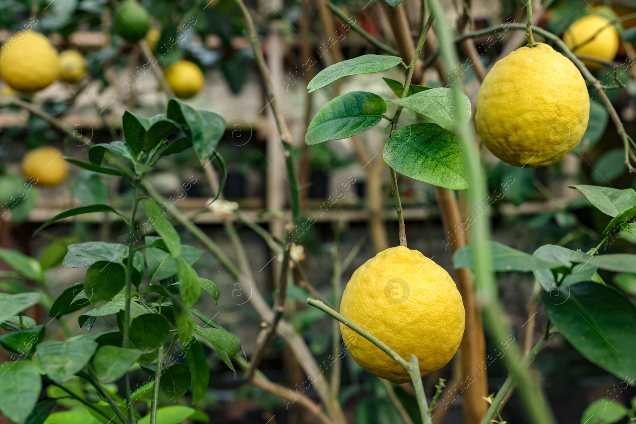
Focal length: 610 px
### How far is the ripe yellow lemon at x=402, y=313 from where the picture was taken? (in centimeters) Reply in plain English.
It's 41.0 cm away.

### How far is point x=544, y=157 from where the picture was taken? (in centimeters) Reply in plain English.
It's 46.3 cm away.

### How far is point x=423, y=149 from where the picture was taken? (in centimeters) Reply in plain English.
It's 40.2 cm away.

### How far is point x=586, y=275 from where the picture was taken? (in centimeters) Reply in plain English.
It's 36.1 cm away.

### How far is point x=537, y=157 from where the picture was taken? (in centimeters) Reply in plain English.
It's 46.1 cm away.

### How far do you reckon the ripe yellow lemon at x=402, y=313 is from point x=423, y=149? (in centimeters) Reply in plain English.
Approximately 11.0 cm.

